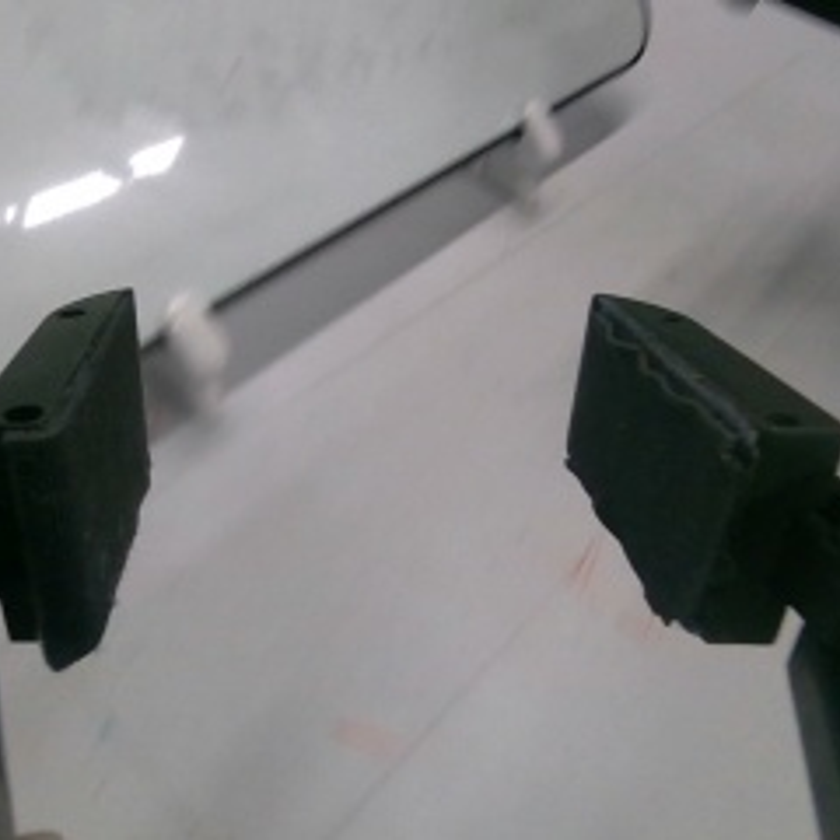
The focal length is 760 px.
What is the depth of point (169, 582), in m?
0.19
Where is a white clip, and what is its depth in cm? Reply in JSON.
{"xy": [197, 344], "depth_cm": 20.1}
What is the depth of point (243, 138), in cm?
21.9
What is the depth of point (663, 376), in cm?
9.1
